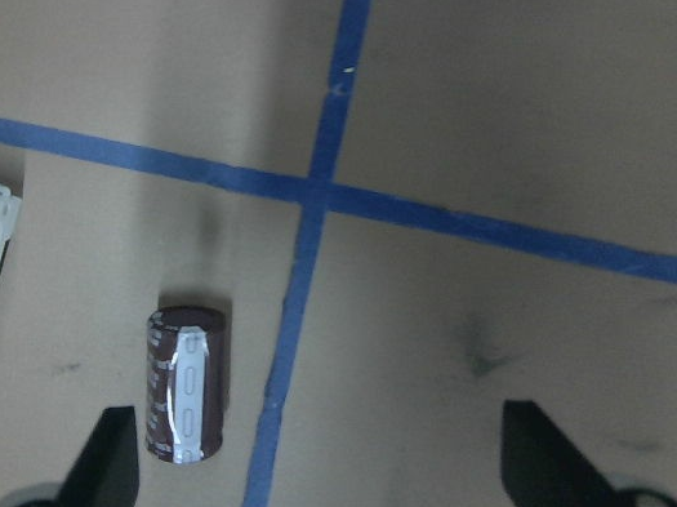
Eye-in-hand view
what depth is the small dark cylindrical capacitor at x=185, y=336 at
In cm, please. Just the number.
21.4

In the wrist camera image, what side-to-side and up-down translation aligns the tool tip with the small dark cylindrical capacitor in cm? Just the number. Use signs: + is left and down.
4.2, -0.4

